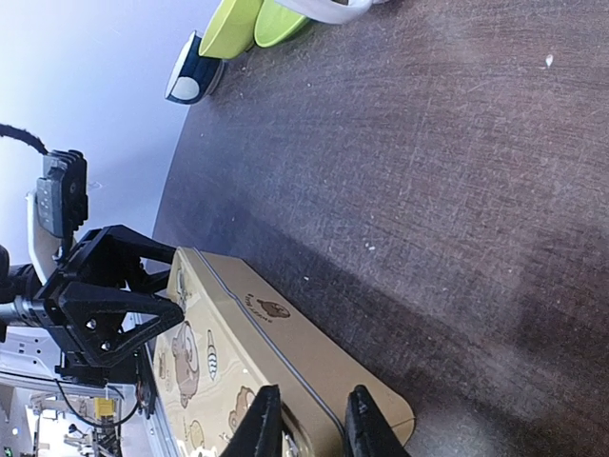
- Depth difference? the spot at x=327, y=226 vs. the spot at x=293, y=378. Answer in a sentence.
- The distance from the camera to the spot at x=327, y=226 exceeds that to the spot at x=293, y=378 by 6.8 cm.
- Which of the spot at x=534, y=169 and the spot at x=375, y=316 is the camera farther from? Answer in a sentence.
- Between the spot at x=534, y=169 and the spot at x=375, y=316, the more distant from the lens is the spot at x=375, y=316.
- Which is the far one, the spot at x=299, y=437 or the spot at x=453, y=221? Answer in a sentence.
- Between the spot at x=453, y=221 and the spot at x=299, y=437, the one that lies farther from the camera is the spot at x=453, y=221.
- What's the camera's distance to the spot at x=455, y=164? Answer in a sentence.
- The camera's distance to the spot at x=455, y=164 comes out to 12.0 cm.
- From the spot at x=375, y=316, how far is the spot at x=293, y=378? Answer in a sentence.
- The actual distance between the spot at x=375, y=316 and the spot at x=293, y=378 is close to 4.8 cm.
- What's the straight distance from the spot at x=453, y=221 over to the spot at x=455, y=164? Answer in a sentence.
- In the real scene, the spot at x=453, y=221 and the spot at x=455, y=164 are separated by 2.4 cm, point to point.
